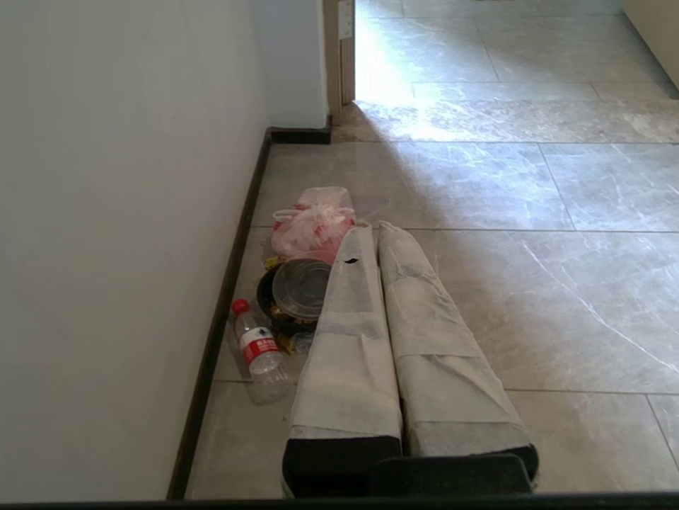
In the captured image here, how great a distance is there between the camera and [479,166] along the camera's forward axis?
1.272 metres

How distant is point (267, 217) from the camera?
1.149 meters

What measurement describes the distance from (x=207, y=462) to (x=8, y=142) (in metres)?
0.566

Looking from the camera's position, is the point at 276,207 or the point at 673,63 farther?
the point at 673,63

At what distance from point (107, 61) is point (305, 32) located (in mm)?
764

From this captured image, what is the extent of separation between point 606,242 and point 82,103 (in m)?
1.058

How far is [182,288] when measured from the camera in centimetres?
73.1

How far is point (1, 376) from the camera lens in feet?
1.184

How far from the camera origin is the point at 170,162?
2.245 ft

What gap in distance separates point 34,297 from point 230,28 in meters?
0.765

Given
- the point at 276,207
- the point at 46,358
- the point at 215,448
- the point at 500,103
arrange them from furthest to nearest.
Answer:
1. the point at 500,103
2. the point at 276,207
3. the point at 215,448
4. the point at 46,358

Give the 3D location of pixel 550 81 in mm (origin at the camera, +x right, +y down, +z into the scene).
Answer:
(735, -604, 1611)

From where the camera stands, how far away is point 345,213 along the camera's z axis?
101.8 centimetres

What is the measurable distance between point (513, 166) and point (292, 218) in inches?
26.11

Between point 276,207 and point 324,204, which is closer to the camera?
point 324,204

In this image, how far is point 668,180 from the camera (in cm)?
120.1

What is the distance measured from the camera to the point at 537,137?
53.73 inches

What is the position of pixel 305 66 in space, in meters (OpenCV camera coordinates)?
(-0.091, -0.501, 1.231)

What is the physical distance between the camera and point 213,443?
2.482ft

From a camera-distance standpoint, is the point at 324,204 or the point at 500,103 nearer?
the point at 324,204

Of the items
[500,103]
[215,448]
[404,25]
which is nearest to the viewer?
[215,448]

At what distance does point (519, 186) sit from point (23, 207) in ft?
3.648

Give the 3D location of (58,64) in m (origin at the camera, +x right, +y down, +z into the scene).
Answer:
(-0.264, -0.178, 0.430)
